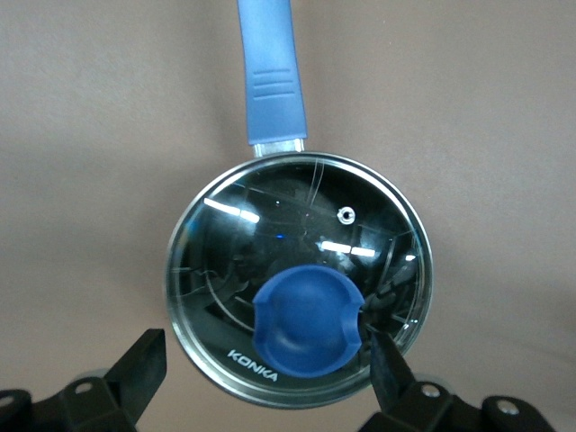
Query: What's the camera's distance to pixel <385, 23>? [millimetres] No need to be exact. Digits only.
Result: 286
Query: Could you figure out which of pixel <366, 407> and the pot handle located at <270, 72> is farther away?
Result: pixel <366, 407>
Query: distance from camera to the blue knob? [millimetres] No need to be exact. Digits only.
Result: 178
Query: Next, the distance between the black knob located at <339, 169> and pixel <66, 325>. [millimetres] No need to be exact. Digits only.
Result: Not in frame
